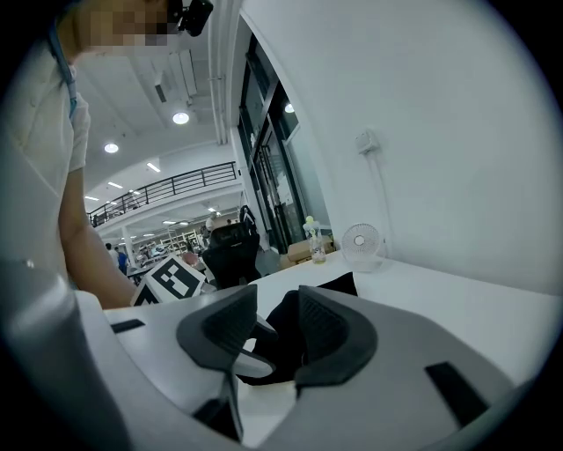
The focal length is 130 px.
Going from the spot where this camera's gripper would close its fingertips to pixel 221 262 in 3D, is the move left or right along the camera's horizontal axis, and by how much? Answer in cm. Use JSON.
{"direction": "left", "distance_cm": 46.5}

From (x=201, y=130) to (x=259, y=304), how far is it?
620.2 cm

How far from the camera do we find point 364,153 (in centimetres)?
49.2

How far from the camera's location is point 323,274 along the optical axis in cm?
54.7

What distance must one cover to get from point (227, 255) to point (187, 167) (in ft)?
17.644

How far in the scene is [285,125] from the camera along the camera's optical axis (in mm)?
1729

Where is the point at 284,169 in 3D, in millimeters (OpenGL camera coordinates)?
(77, 773, -1881)

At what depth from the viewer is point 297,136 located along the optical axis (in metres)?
1.487

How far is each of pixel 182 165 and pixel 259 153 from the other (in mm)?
3844

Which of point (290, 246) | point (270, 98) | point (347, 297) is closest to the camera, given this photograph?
point (347, 297)

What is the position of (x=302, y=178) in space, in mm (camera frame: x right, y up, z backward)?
(309, 591, -1737)

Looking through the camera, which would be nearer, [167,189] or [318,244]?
[318,244]

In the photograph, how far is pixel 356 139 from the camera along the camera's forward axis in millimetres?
477

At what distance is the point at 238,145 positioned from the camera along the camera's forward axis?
421.9 centimetres

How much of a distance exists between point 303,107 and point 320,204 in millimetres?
1041

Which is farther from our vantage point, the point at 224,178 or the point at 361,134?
the point at 224,178

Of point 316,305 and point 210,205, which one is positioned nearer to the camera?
point 316,305

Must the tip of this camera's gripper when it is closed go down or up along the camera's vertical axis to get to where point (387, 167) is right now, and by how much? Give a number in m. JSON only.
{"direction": "up", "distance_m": 0.268}

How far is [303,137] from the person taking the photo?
141.0 cm

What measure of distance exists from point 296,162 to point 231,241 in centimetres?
135.1

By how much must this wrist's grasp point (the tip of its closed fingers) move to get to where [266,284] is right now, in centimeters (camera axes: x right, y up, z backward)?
(-5.7, -24.4, -49.5)

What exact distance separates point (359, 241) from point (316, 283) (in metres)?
0.231

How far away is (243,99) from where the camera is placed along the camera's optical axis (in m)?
2.985

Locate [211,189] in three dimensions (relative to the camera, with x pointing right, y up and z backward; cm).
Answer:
(-267.3, 127.1, -484.7)

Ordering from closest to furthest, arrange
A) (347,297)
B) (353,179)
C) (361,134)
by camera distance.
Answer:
(347,297), (361,134), (353,179)

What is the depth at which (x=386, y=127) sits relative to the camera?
1.176ft

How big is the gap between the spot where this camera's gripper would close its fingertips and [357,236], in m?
0.470
